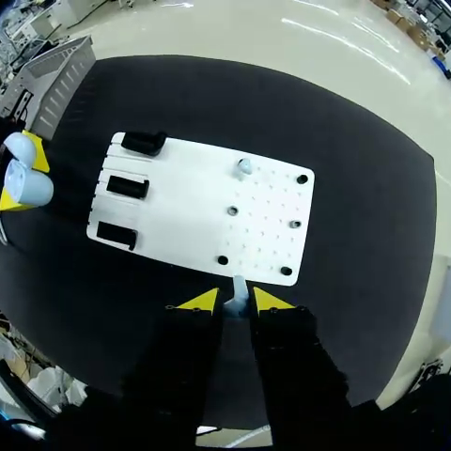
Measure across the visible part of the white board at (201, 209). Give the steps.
Physical size ≈ 15.8 cm
Edges: (189, 268), (214, 146)
Size in the image = sqrt((214 - 189)^2 + (268 - 146)^2) = 125 px
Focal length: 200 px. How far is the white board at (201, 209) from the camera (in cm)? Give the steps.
Depth = focal length * physical size / size in the image = 200 * 15.8 / 125 = 25.3 cm
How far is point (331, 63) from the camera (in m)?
0.280
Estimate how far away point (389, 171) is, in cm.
29.0
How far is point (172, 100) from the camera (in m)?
0.251
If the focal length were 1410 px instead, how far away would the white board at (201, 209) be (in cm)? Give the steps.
Depth = focal length * physical size / size in the image = 1410 * 15.8 / 125 = 178.2 cm
